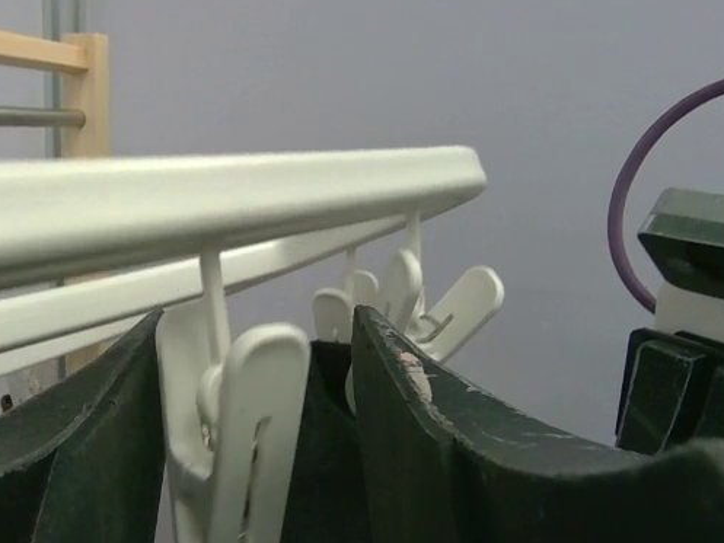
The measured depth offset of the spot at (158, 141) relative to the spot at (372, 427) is 45.2 centimeters.
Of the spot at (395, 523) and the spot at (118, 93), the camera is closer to the spot at (395, 523).
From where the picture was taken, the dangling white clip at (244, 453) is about 11.0 centimeters away.
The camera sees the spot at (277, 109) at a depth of 54.2 centimeters.
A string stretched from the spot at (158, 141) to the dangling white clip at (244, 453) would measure 52.0 centimeters.
